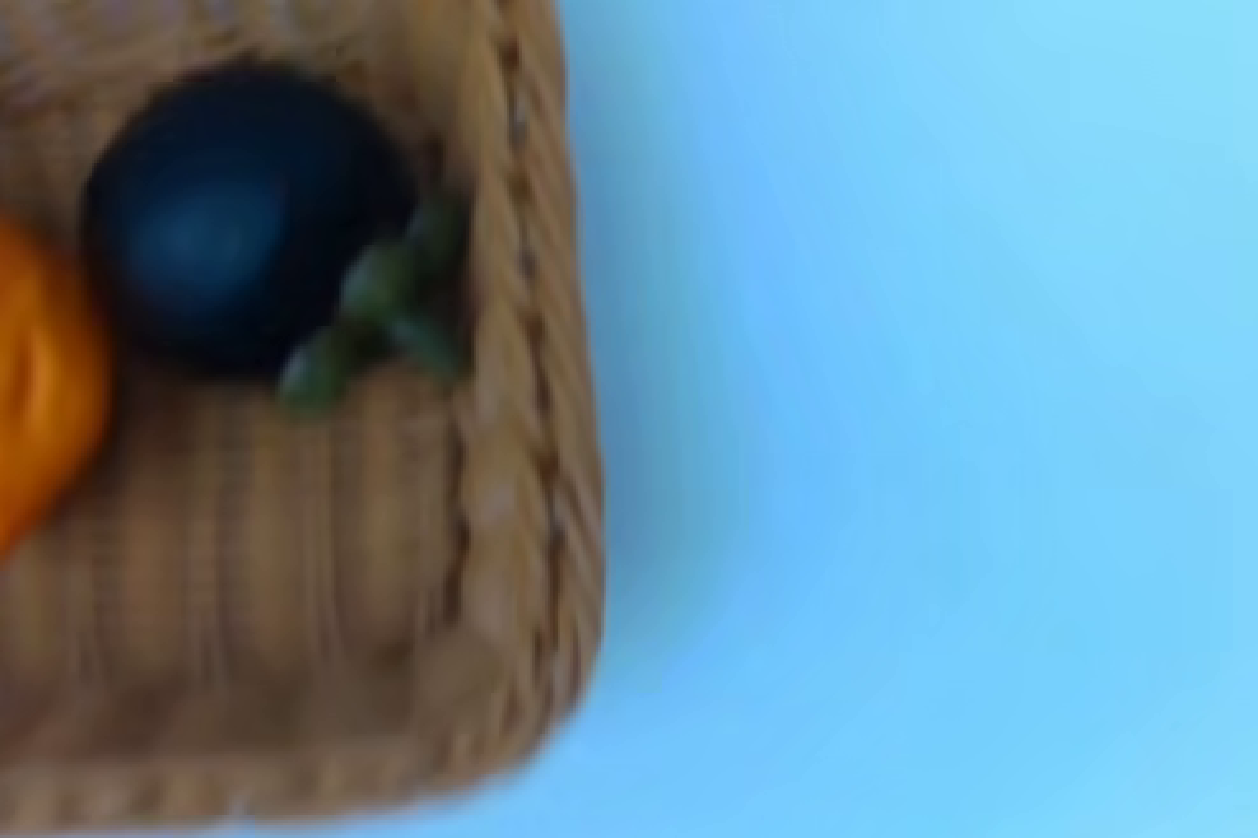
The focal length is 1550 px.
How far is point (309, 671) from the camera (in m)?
0.325
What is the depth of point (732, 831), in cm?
33.7
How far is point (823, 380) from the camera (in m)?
0.344
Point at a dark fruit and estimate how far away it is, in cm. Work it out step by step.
Position in the image: (240, 220)
Edge pixels: (132, 337), (335, 91)
Span in the image = √((335 − 132)² + (337 − 91)²) = 319 px
Actual span ≈ 6.1 cm
Distance from the camera = focal length × actual span ÷ span in the image = 1550 × 6.1 ÷ 319 = 29.6 cm
